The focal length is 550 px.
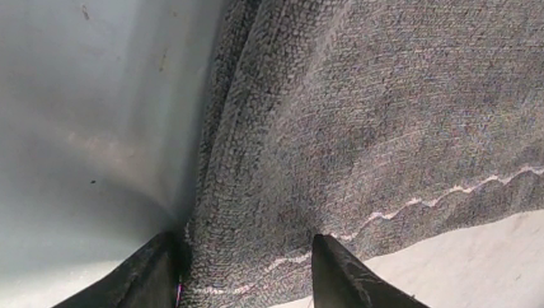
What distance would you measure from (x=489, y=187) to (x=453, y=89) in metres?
0.067

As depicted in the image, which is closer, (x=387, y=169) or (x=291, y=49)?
(x=291, y=49)

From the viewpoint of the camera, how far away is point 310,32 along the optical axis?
113 mm

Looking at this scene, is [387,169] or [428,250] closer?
[387,169]

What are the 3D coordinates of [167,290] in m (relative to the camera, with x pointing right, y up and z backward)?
(-0.027, -0.035, -0.136)

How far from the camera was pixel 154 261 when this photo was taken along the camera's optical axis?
0.119m

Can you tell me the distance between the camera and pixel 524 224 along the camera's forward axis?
1.032 ft

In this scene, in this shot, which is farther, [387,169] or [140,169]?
[387,169]

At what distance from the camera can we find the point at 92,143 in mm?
115

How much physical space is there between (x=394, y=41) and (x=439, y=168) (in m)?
0.064

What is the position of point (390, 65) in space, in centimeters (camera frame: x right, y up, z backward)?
(3.1, 2.3, -14.5)

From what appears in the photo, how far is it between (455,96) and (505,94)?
27 mm

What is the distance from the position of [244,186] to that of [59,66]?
0.051 m

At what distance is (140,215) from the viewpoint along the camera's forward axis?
136mm

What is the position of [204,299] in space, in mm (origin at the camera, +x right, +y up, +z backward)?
(-18, -39, -142)

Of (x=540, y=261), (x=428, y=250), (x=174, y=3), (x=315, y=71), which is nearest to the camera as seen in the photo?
(x=174, y=3)

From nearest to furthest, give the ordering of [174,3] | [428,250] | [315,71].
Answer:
[174,3], [315,71], [428,250]

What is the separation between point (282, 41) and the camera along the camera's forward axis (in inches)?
4.43

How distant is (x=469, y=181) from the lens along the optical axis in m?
0.207

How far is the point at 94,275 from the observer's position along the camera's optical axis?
0.140 m

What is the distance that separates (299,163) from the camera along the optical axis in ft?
0.466

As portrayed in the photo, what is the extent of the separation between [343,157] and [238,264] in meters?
0.041

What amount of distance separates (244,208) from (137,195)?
2.6 cm
